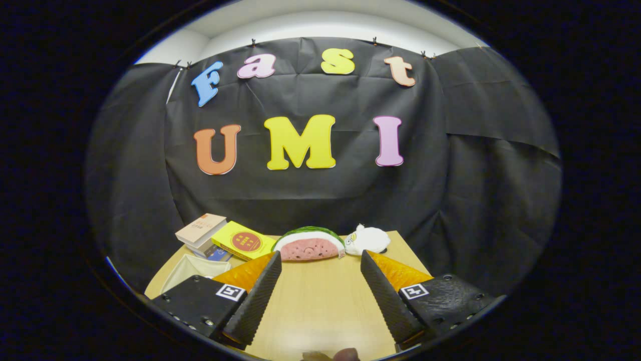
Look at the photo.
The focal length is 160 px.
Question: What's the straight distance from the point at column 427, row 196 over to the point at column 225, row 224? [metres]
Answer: 1.208 m

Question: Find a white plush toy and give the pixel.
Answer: column 368, row 239

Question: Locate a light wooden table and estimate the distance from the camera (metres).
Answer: column 320, row 301, 0.368 m

